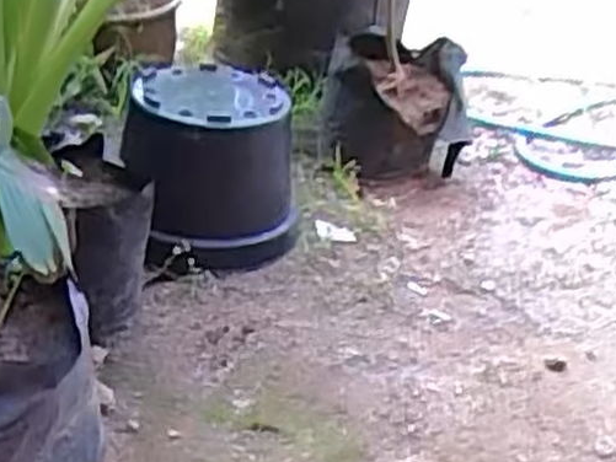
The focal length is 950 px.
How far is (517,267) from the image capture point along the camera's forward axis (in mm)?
1537

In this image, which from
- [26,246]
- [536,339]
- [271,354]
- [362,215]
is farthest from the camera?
[362,215]

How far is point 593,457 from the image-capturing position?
1163 mm

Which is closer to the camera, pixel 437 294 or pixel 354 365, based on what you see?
pixel 354 365

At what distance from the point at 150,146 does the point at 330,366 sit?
38.7 cm

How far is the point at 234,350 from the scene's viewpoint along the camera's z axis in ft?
4.09

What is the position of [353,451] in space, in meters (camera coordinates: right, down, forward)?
(0.054, 0.261, 1.118)

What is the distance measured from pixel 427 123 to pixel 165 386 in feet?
2.50

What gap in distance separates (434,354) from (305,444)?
0.28 metres

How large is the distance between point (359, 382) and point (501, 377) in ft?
0.66

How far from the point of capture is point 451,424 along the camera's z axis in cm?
119.5

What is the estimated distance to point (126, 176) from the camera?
1.21 m

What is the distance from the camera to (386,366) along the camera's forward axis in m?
1.26

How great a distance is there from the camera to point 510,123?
77.54 inches

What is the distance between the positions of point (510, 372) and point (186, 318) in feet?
1.46

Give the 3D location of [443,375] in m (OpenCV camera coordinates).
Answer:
(0.179, 0.194, 1.280)

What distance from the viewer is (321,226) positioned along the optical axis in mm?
1547

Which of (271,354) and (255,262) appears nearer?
(271,354)

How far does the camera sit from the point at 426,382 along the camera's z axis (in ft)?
4.12

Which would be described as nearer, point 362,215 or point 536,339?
point 536,339

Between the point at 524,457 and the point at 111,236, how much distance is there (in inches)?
22.29

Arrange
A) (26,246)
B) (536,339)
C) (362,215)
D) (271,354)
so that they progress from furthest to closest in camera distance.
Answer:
(362,215) → (536,339) → (271,354) → (26,246)

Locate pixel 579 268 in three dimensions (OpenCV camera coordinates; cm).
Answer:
(42.7, 6.3, 156.2)
